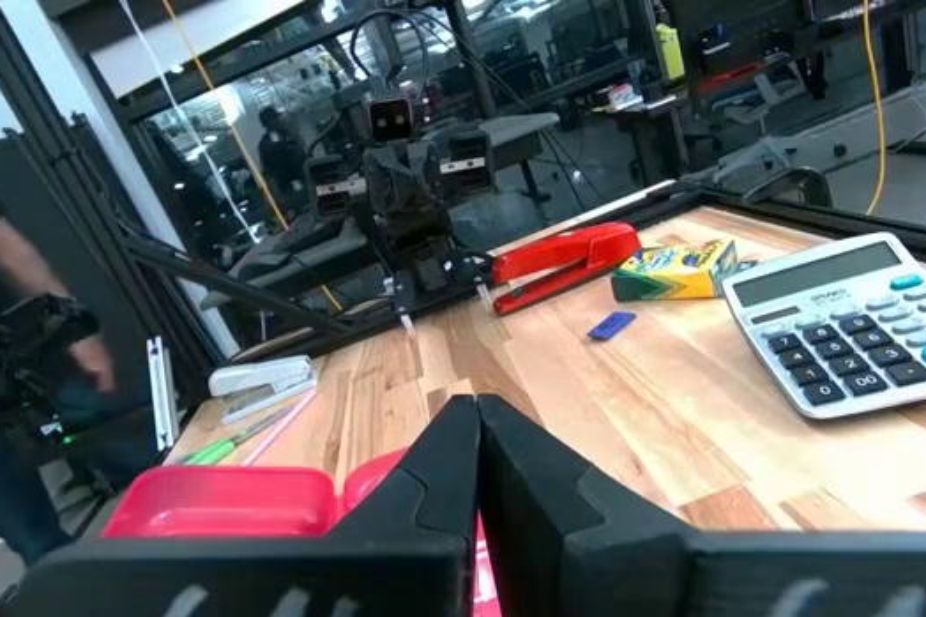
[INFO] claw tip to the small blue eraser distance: 44.8 cm
